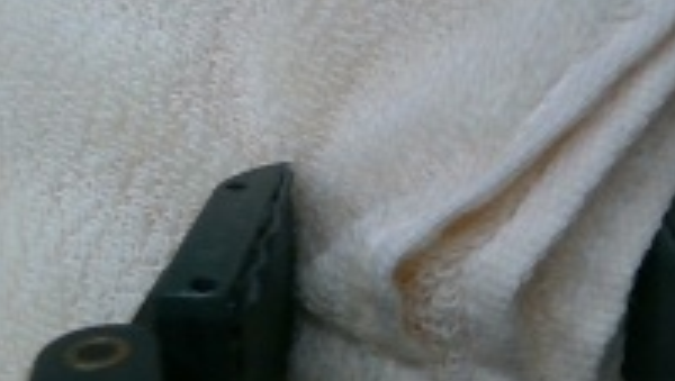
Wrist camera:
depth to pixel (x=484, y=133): 3.0 in.
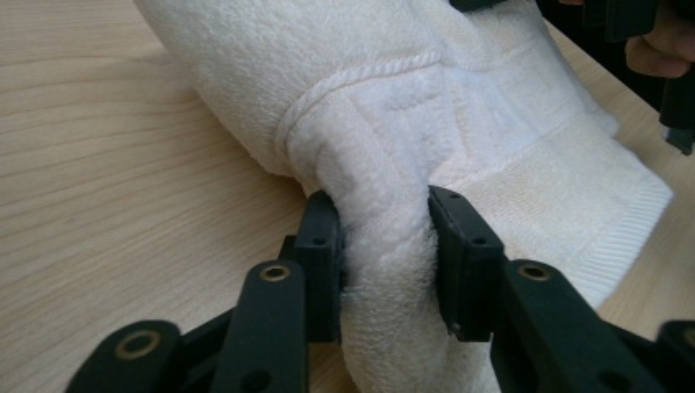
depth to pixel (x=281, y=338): 2.1 in.
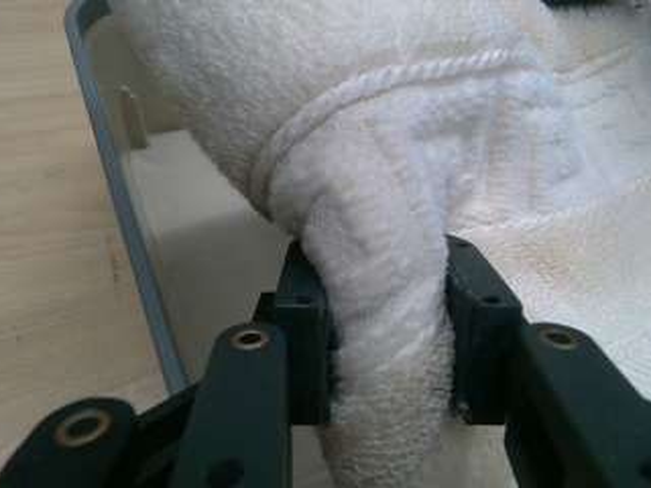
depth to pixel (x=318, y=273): 3.5 in.
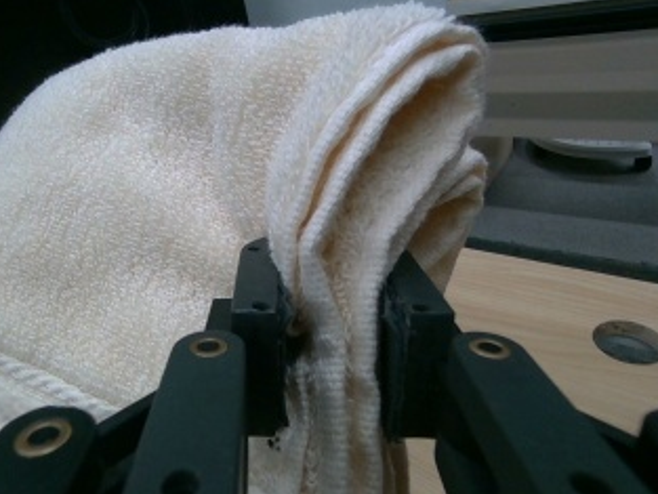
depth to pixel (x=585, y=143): 66.9 in.
